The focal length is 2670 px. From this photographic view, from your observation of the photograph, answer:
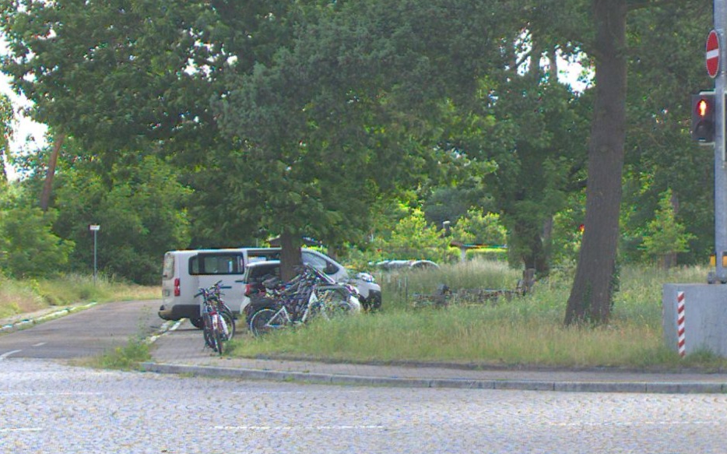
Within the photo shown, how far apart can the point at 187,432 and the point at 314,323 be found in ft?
58.9

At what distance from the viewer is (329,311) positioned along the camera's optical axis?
4612 centimetres

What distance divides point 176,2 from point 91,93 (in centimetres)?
289

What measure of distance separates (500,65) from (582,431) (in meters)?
15.2

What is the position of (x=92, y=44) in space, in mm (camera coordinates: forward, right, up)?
(53111, -5384, 3586)

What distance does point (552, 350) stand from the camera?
114ft

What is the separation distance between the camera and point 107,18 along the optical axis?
175 feet

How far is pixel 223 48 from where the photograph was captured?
2027 inches

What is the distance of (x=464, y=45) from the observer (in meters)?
37.7

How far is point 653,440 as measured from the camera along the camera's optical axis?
2156 cm

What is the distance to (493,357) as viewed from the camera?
35066 mm

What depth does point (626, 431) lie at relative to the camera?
74.6ft

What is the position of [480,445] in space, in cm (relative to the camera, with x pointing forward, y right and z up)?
(2083, 92, -170)

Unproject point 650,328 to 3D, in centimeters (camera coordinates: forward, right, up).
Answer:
(4060, 437, -153)

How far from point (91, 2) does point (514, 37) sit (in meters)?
17.1

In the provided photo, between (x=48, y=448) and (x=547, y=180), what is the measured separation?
56.2 meters

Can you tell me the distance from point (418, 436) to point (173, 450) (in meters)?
2.55

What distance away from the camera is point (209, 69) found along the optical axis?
52053 mm
